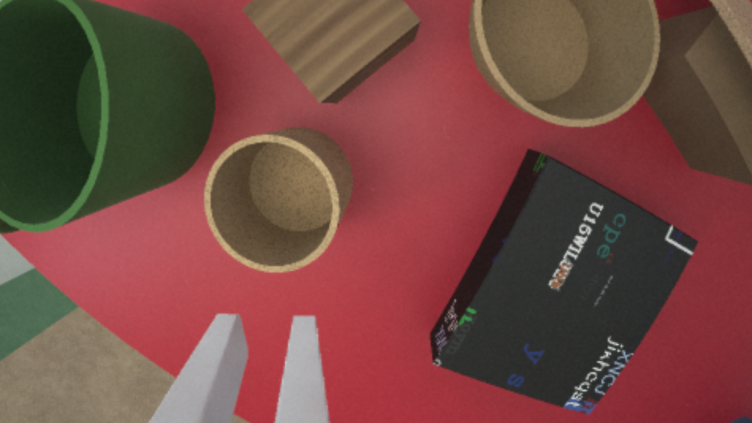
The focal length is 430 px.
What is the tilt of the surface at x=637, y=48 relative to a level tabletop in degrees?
84
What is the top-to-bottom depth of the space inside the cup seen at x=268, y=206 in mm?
44
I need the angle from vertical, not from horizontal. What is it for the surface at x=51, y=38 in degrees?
0
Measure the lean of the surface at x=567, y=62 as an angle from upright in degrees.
90
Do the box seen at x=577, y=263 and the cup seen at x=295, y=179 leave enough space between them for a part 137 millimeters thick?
Nope
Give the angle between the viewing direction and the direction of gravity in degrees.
14
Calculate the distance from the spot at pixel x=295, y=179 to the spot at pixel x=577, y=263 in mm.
129
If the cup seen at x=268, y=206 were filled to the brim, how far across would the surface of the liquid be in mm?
45
